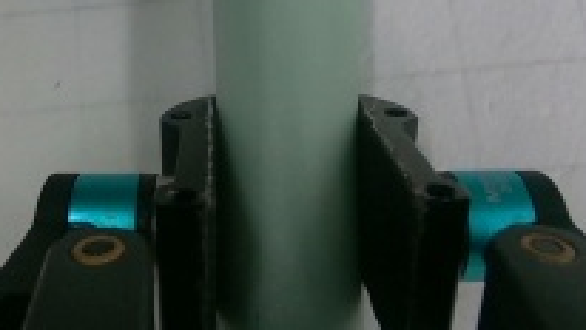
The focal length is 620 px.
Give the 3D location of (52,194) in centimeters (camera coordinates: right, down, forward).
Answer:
(-3.1, 0.4, 7.8)

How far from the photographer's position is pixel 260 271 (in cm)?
8.0

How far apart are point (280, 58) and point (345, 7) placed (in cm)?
1.3

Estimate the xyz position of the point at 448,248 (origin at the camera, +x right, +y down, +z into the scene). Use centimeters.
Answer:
(1.6, 0.9, 7.0)

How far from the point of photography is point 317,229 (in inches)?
3.20

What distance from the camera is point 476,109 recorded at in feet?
0.39

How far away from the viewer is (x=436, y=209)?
0.07m

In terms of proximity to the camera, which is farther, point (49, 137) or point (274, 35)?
point (49, 137)

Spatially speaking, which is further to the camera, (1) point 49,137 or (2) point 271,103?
(1) point 49,137

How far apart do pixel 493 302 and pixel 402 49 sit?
0.199 ft

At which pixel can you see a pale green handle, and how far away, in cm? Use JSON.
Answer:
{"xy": [288, 112], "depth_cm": 8.3}

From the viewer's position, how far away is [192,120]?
8.8 cm

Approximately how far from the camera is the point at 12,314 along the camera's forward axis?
6.8 centimetres

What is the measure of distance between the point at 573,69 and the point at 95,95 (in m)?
0.09

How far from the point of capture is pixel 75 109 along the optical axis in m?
0.11

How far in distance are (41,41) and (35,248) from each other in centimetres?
5.7

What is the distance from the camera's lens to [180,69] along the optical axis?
0.12 meters
